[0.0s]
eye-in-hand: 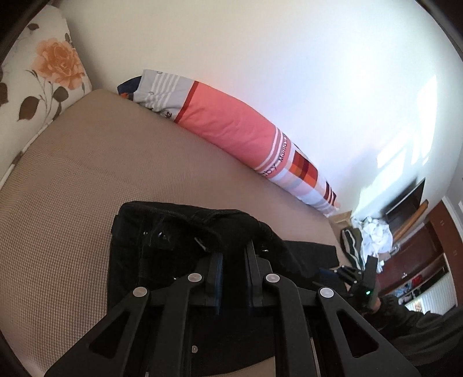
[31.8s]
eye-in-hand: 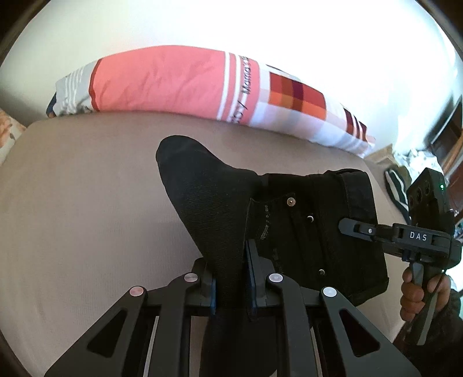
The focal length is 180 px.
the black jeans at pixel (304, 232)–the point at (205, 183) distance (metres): 0.109
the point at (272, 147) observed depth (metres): 0.392
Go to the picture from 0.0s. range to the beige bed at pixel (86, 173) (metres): 0.197
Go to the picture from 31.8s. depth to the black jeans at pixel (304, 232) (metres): 0.164
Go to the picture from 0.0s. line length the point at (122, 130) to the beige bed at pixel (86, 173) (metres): 0.138
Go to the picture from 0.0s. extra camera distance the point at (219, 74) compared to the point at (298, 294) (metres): 0.365
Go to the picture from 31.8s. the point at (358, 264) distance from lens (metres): 0.152
